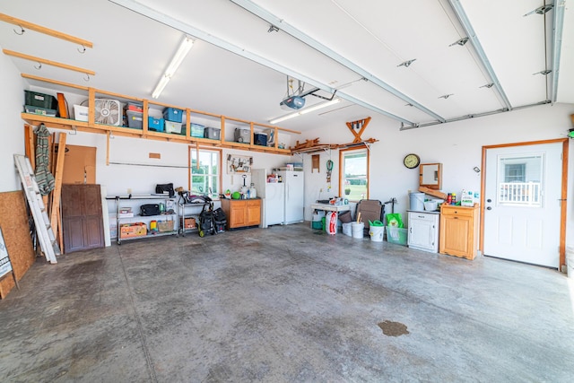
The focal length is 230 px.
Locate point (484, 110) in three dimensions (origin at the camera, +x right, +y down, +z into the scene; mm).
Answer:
(3721, -1519, 4422)

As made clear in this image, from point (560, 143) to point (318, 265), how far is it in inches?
177

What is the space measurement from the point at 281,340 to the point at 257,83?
155 inches

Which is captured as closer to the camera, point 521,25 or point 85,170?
point 521,25

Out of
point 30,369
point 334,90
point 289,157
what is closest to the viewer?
point 30,369

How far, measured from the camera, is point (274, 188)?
24.6ft

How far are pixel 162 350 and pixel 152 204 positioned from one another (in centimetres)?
442

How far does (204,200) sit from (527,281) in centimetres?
662

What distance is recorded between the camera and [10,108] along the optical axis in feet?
12.0

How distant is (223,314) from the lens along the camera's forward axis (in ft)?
8.18

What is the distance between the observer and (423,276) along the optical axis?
3.54 meters

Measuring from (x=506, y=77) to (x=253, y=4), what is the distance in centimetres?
333

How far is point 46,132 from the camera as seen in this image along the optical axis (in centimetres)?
446

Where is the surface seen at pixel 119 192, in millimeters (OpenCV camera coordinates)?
(-3973, 21, 5582)

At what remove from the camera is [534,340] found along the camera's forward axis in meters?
2.12

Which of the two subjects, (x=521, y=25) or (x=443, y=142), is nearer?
(x=521, y=25)

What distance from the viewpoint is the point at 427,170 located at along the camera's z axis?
17.4 ft

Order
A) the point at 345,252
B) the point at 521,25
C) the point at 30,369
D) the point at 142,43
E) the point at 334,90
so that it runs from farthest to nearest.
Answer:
1. the point at 345,252
2. the point at 334,90
3. the point at 142,43
4. the point at 521,25
5. the point at 30,369

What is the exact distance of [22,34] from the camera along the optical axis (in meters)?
2.96

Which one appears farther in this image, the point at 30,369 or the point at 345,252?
the point at 345,252

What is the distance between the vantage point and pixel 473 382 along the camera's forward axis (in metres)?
1.65

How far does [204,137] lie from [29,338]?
16.2ft

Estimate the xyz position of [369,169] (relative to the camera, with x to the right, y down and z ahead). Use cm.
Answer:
(228, -62, 645)
